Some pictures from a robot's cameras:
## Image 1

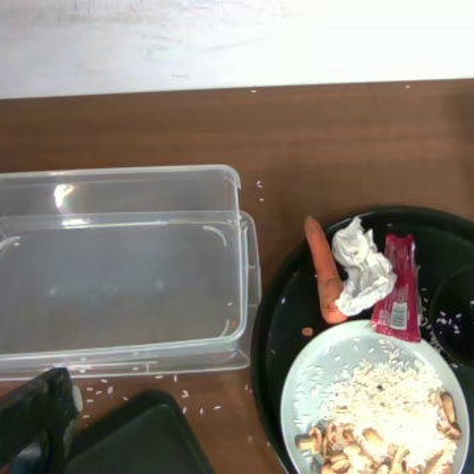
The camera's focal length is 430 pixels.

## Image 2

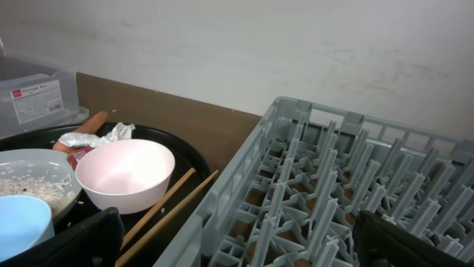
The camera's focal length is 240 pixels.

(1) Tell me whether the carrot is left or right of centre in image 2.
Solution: Left.
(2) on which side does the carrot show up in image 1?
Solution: Right.
